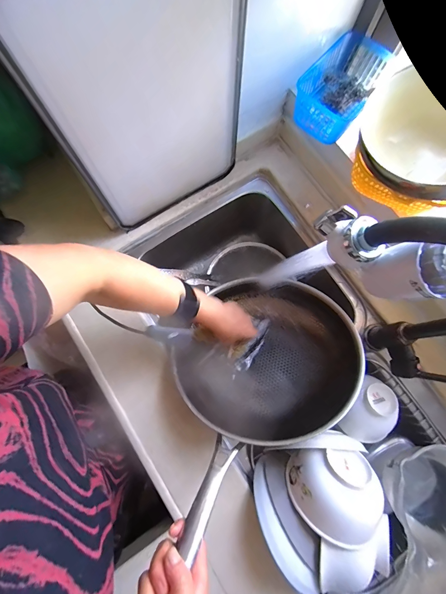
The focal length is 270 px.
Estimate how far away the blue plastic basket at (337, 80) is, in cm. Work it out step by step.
Edge pixels: (368, 38), (305, 132)
Actual size ≈ 20.6 cm
Size in the image = √((368 - 305)² + (132 - 38)²) = 113 px
Distance = focal length × actual size / size in the image = 270 × 20.6 / 113 = 49.2 cm
